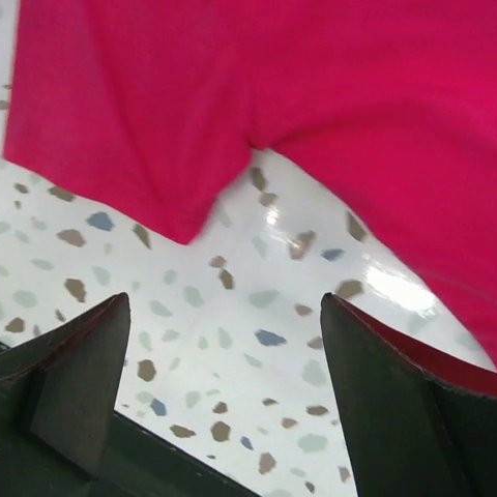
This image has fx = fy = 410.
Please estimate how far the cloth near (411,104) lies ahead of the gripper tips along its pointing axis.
around 0.103 m
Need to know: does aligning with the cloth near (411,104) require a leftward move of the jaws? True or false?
false
